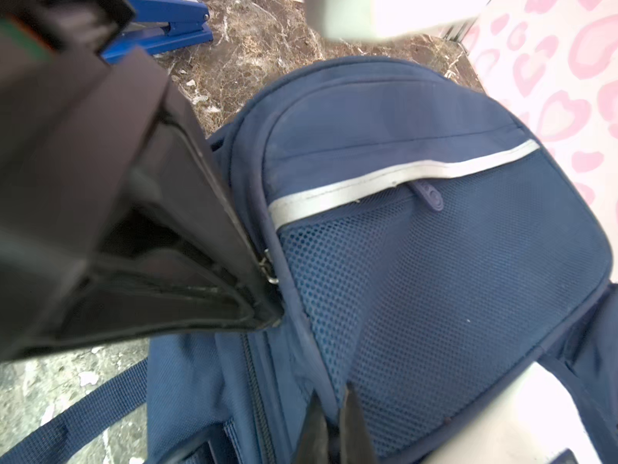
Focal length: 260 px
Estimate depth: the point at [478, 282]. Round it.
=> 5 in
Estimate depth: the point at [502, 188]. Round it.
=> 7 in
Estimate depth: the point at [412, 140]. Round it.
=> 5 in
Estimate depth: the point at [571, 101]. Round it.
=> 15 in
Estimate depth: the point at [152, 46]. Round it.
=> 12 in
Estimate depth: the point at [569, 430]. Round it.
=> 4 in
